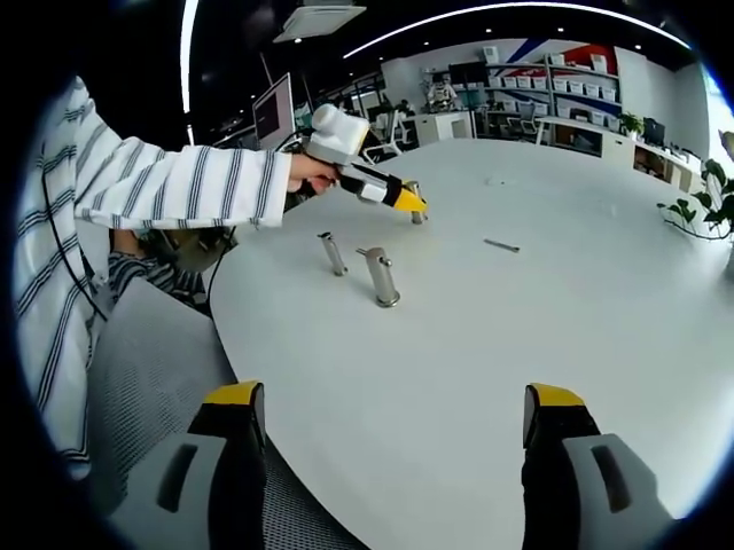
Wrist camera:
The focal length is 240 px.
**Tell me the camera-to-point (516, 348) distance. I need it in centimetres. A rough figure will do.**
18 cm

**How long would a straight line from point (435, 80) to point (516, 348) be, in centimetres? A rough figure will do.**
517 cm

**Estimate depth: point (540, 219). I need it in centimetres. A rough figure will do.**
32 cm

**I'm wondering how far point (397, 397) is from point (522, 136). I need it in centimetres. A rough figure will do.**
498 cm

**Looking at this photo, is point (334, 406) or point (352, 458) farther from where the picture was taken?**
point (334, 406)

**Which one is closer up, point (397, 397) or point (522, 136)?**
point (397, 397)

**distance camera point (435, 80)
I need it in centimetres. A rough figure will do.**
343 cm

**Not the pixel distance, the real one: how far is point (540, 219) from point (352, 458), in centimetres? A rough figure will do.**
40 cm

